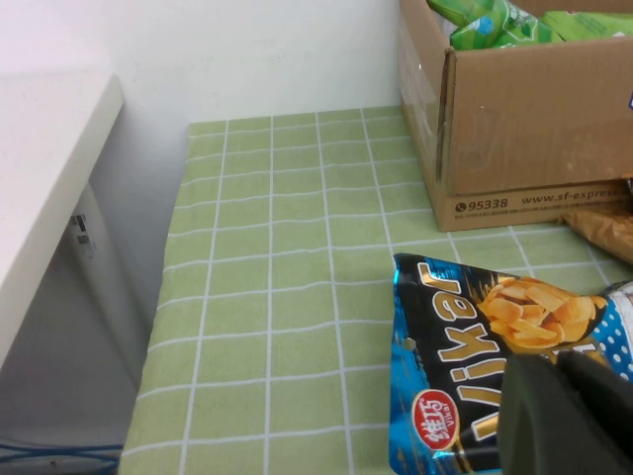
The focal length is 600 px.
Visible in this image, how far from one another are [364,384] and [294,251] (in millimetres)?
132

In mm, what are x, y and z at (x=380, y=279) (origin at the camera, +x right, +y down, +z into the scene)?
(47, 20, 423)

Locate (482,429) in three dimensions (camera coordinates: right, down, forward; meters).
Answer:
(0.075, 0.080, 0.269)

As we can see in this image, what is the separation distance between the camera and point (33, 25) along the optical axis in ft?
1.832

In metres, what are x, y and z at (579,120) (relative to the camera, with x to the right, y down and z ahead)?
(0.174, -0.086, 0.397)

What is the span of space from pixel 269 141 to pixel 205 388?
28.9cm

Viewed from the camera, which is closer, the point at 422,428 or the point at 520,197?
the point at 422,428

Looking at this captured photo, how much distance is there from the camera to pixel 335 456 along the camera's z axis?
1.053ft

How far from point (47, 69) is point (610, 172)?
0.507m

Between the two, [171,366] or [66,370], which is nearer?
[171,366]

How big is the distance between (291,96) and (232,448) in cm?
38.1

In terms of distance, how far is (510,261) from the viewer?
0.430m

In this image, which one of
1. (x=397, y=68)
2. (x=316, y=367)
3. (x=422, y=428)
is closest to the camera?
(x=422, y=428)

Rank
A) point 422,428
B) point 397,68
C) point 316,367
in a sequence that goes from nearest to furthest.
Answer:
point 422,428 < point 316,367 < point 397,68

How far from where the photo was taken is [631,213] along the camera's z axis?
0.444 meters

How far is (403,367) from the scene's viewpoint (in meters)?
0.298

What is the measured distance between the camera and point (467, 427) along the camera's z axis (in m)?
0.270

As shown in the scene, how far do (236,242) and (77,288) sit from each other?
256 mm

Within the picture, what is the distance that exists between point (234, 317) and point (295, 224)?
0.106m

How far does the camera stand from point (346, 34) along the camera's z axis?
1.853 feet

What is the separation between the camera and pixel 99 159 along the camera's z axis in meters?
0.647

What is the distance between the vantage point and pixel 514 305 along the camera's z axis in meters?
0.328

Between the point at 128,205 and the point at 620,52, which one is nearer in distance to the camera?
the point at 620,52
